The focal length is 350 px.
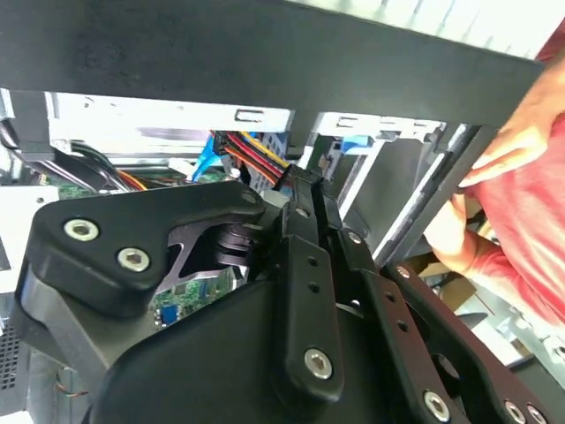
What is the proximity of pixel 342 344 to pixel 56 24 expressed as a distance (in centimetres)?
10.8

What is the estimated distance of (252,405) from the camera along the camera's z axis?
0.061m

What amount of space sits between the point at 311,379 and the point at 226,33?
3.85 inches

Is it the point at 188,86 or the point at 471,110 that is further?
the point at 471,110

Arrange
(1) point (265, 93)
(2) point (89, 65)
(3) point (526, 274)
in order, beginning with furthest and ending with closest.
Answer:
(3) point (526, 274) > (1) point (265, 93) > (2) point (89, 65)

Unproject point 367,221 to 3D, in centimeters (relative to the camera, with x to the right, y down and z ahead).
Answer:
(7.3, 1.0, 29.6)

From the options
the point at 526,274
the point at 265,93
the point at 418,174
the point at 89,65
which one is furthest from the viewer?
the point at 526,274

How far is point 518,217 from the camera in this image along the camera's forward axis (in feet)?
2.039

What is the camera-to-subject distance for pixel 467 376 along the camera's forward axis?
0.093 m

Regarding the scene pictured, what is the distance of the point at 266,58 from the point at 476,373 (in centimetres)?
11.2

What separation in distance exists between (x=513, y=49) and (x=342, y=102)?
1.301 ft

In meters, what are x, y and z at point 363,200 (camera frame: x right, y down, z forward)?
(0.070, -0.007, 0.299)

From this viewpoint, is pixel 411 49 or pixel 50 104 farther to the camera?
pixel 411 49

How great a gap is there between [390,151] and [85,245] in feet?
0.758

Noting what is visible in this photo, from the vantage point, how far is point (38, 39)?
0.293 ft

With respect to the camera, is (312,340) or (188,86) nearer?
(312,340)

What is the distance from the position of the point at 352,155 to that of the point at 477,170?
0.337 meters

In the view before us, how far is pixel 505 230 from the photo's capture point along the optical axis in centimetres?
65.3

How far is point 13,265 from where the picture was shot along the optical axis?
0.146 meters

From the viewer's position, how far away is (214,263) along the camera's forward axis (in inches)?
4.47

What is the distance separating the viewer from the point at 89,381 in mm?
66

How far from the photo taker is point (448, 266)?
2.530 ft

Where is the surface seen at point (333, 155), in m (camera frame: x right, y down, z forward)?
(0.028, -0.030, 0.191)
